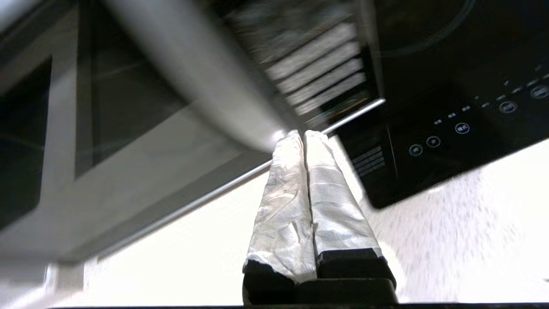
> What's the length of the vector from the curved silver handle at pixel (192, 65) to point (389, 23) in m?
About 0.33 meters, straight-line.
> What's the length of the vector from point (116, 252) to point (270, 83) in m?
About 0.39 meters, straight-line.
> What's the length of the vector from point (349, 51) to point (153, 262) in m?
About 0.39 meters, straight-line.
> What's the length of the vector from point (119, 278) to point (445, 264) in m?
About 0.44 meters, straight-line.
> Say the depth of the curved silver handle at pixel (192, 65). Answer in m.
Its depth is about 0.19 meters.
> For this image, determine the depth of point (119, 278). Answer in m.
Close to 0.42 meters.
